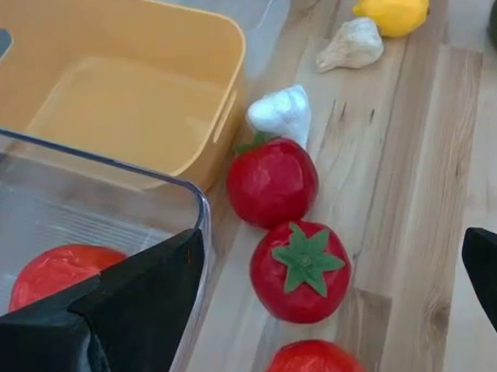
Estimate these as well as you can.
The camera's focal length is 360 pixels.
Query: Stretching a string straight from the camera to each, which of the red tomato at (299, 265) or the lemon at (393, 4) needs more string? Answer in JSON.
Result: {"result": "the lemon"}
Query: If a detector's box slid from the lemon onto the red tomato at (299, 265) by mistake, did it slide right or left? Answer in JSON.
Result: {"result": "left"}
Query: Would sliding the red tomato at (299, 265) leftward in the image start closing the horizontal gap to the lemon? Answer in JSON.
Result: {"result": "no"}
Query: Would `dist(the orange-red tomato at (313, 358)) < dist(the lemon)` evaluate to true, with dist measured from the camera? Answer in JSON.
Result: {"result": "yes"}
